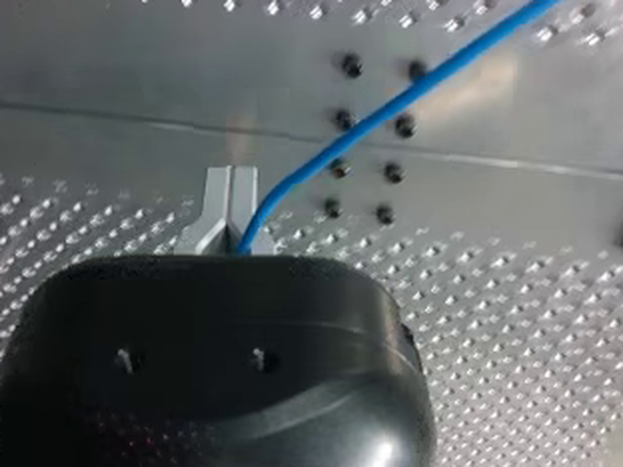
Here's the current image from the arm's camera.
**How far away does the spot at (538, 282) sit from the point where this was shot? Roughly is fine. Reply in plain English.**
The distance between the lens and the spot at (538, 282) is 375 millimeters.

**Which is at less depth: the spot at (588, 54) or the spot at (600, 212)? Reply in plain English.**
Comparing how far the spot at (588, 54) and the spot at (600, 212) are from the camera, the nearer is the spot at (588, 54).

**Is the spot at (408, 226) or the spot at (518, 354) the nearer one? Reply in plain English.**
Of the spot at (408, 226) and the spot at (518, 354), nearest the camera position is the spot at (408, 226).

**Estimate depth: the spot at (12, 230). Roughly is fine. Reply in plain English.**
The distance between the lens and the spot at (12, 230) is 396 millimeters.

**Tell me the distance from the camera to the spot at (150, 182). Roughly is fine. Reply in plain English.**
From the viewpoint of this photo, the spot at (150, 182) is 352 millimeters away.

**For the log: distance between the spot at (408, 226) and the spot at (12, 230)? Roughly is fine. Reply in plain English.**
A straight line from the spot at (408, 226) to the spot at (12, 230) would be 259 millimeters long.

